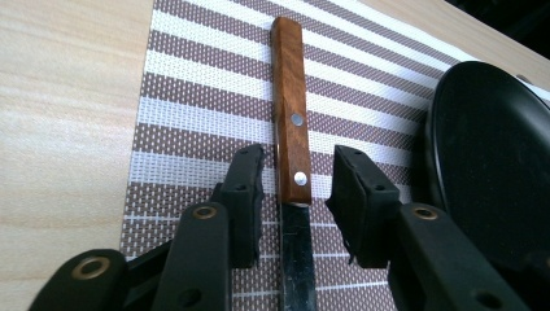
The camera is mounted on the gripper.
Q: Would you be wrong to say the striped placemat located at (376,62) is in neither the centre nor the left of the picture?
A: No
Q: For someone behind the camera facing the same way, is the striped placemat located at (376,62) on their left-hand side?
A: No
